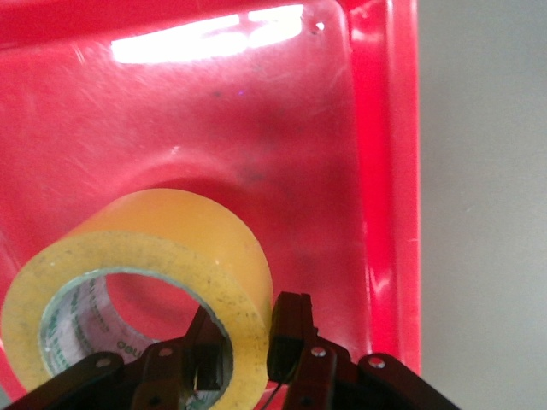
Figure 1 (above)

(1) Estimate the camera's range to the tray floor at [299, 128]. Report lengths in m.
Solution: 0.188 m.
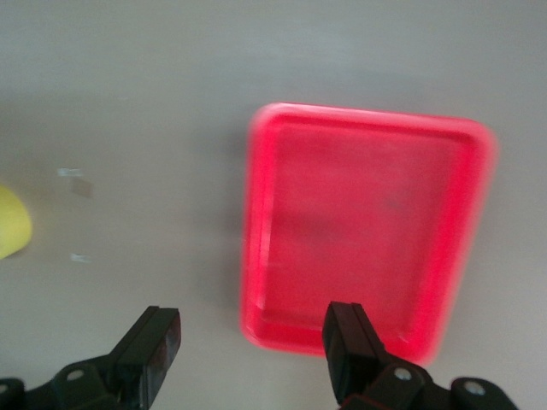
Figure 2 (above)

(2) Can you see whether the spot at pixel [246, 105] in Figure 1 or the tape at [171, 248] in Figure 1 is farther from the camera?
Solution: The spot at pixel [246, 105] in Figure 1.
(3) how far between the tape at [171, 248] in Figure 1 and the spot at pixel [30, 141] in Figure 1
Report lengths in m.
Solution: 0.125 m.
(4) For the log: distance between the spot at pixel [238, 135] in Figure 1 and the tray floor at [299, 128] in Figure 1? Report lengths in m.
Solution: 0.035 m.
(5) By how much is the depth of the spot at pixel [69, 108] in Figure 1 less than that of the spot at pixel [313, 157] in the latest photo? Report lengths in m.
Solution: 0.229 m.
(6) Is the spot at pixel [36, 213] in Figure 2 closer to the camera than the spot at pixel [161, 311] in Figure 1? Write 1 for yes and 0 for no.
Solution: 0
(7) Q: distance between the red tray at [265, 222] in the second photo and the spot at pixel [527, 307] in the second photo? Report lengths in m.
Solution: 0.364 m.
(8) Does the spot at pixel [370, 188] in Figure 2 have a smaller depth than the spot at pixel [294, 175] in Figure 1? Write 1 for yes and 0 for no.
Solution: 0
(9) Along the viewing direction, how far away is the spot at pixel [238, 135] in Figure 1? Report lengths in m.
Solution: 0.187 m.
